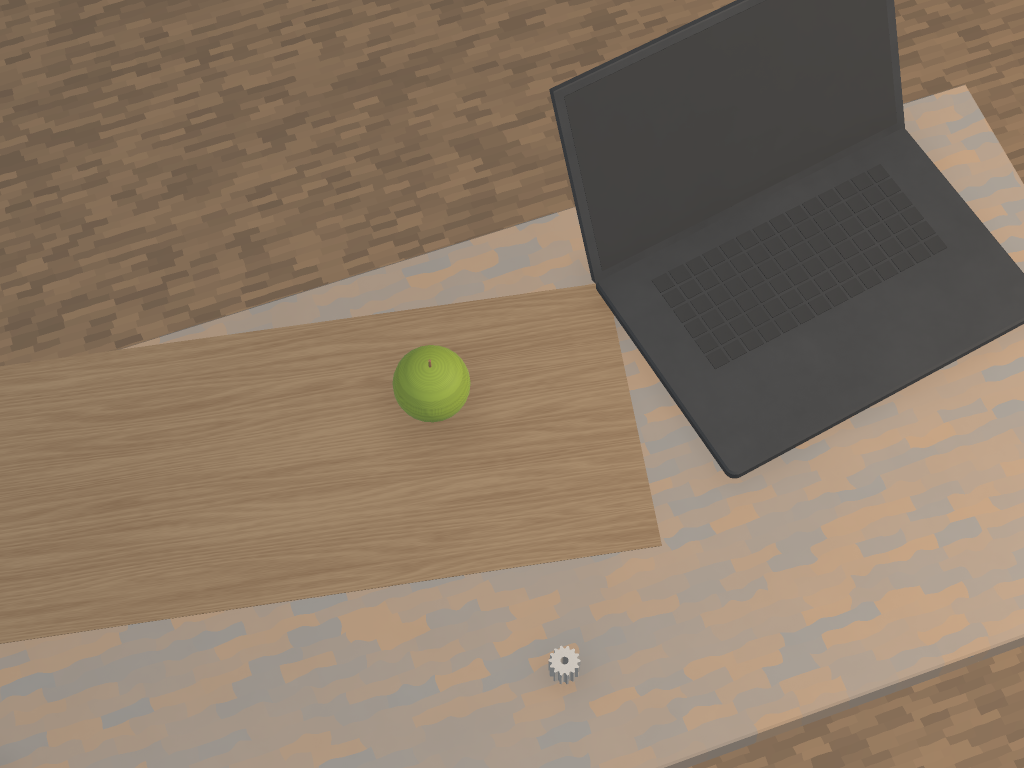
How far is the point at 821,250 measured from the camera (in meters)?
1.94

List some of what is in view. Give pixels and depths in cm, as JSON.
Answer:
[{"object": "gear", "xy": [564, 665], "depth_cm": 173.1}]

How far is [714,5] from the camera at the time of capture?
3053mm

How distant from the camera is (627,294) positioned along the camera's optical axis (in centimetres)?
191.6

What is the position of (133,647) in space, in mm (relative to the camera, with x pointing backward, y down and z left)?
(-1764, 229, 328)

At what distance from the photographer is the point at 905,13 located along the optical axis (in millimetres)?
3044

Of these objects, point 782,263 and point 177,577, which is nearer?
point 177,577

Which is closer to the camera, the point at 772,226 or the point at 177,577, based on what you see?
the point at 177,577

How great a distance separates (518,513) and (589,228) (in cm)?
27.5

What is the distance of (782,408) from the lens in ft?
6.09

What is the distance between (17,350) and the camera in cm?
277.6

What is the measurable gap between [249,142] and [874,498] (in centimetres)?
139.1

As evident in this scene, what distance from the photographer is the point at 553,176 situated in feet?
9.54

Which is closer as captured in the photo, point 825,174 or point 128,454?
point 128,454

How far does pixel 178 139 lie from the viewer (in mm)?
2941

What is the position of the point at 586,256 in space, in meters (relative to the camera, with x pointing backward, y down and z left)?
(-1.951, -0.122, -0.072)

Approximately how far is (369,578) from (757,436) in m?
0.37

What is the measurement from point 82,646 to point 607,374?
0.53m
